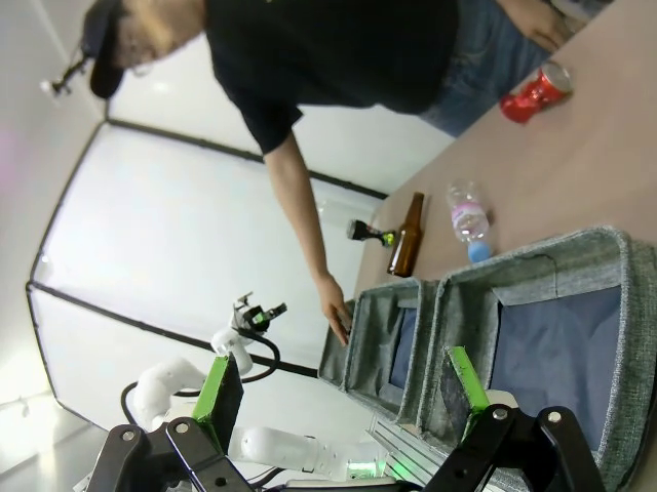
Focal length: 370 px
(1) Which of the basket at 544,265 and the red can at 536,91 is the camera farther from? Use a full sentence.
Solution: In this photo, of the basket at 544,265 and the red can at 536,91, the more distant one is the red can.
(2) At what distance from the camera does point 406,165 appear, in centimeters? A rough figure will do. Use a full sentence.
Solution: Point 406,165 is at a depth of 171 cm.
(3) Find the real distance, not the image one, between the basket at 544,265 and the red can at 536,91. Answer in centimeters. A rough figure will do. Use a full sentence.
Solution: A straight line from the basket at 544,265 to the red can at 536,91 would be 24 cm long.
